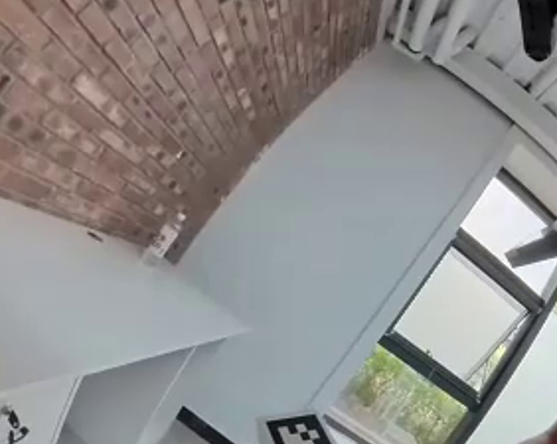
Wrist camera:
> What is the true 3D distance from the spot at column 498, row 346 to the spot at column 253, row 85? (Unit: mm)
2182 mm
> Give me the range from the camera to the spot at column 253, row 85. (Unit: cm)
139.2 cm
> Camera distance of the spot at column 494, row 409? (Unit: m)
1.414 m
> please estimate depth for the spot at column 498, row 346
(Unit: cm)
156.4 cm
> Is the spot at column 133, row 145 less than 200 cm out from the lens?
yes
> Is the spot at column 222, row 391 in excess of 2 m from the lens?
no
